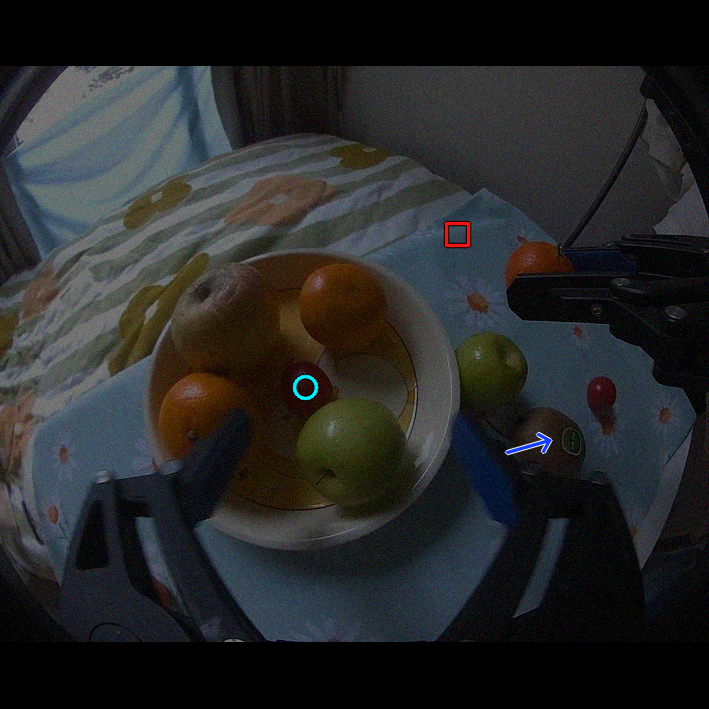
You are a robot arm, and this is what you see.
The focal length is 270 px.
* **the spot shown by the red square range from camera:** 28 cm
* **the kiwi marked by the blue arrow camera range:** 13 cm
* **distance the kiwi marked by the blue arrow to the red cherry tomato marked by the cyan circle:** 16 cm
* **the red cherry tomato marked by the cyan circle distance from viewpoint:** 15 cm
